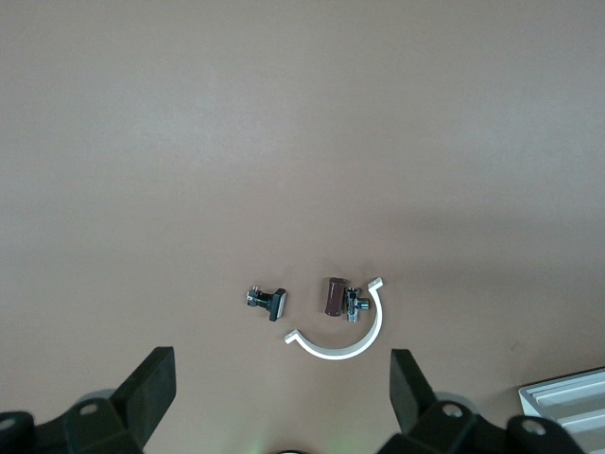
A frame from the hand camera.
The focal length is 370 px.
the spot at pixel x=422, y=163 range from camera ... 60 cm
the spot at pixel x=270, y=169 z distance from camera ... 61 cm
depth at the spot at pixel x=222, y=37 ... 58 cm
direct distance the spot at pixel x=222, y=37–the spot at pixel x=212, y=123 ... 13 cm
